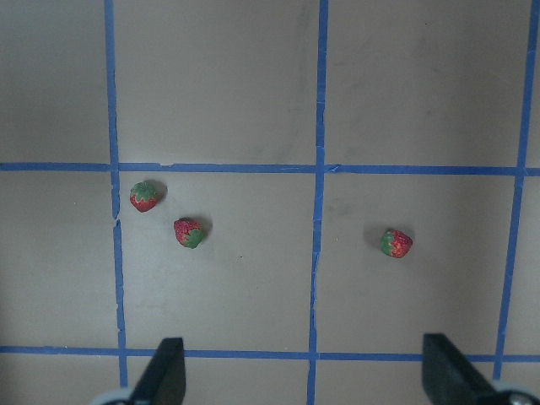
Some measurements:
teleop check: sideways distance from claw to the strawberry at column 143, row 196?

Left 15.8 centimeters.

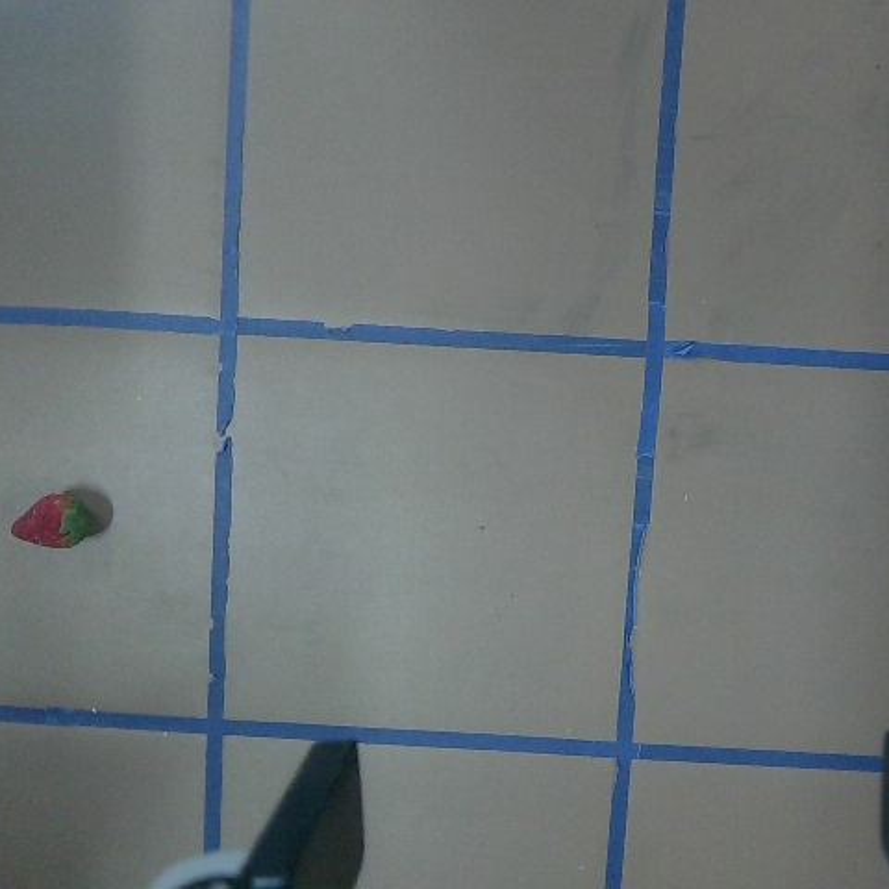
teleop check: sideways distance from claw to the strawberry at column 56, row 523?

Left 28.6 centimeters.

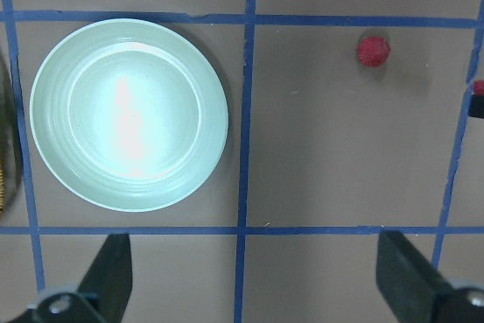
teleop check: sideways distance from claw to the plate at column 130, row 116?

Left 11.5 centimeters.

